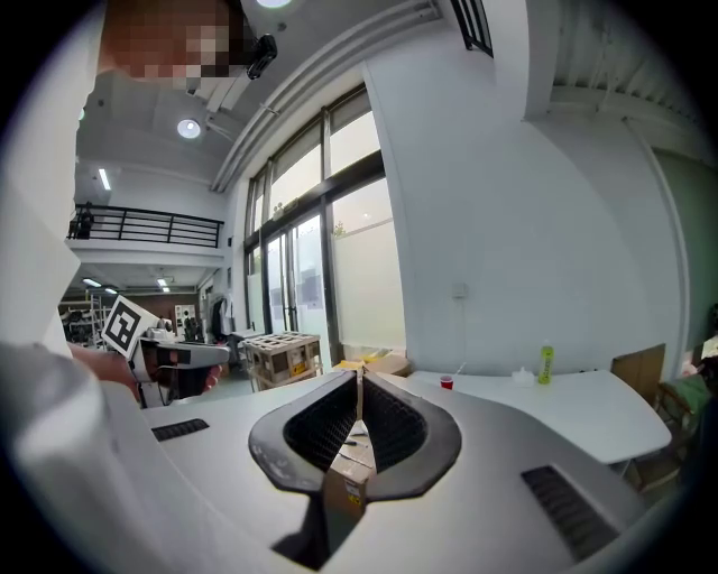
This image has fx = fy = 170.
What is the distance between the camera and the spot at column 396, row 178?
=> The camera sees the spot at column 396, row 178 at a depth of 114 cm.
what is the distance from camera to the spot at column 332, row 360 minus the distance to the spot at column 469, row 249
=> How much farther the spot at column 332, row 360 is than the spot at column 469, row 249 from the camera: 93 cm.
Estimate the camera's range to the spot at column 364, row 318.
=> The spot at column 364, row 318 is at a depth of 168 cm.
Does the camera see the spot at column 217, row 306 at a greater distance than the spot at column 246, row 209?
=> no
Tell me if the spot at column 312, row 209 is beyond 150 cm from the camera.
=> yes
